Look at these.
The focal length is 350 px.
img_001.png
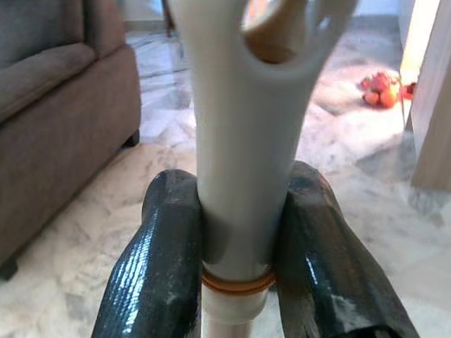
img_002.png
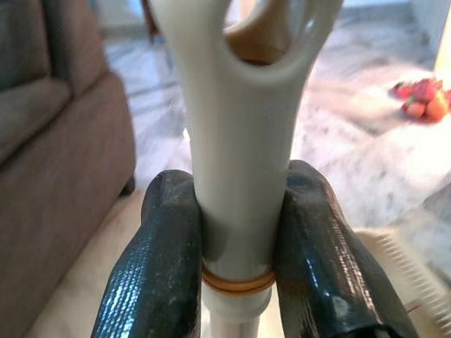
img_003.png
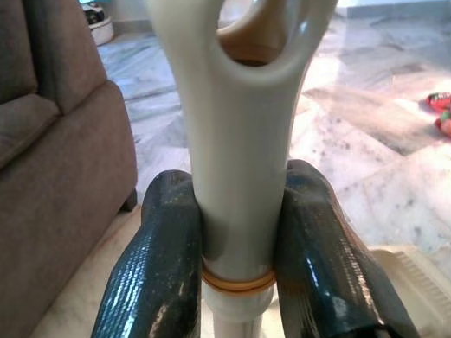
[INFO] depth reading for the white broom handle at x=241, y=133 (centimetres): 6.5
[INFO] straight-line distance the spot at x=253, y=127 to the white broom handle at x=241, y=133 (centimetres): 0.2
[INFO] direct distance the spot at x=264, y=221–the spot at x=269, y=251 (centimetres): 1.2
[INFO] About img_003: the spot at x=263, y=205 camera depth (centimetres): 7.7
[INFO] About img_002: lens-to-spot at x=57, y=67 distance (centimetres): 84.1
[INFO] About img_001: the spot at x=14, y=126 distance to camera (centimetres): 91.3
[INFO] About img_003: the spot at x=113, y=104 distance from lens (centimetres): 90.6
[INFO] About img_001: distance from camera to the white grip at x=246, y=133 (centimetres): 6.5
